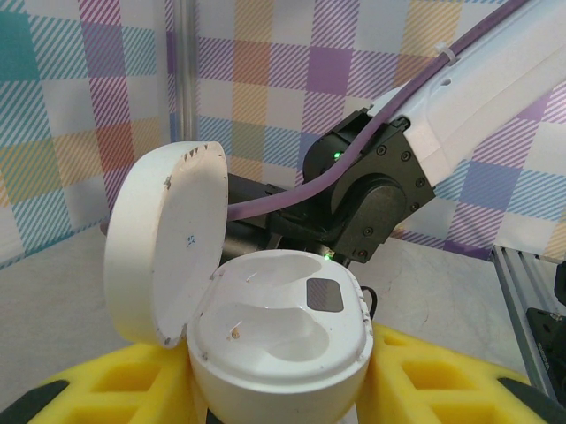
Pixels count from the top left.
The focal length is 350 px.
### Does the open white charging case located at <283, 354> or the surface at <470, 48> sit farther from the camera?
the surface at <470, 48>

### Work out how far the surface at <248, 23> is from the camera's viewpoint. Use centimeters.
74 centimeters

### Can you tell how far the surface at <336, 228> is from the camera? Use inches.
9 inches

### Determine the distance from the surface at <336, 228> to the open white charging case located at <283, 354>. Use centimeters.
16 centimeters

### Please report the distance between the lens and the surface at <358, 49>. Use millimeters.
676 millimeters

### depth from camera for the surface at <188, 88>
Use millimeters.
814 millimeters

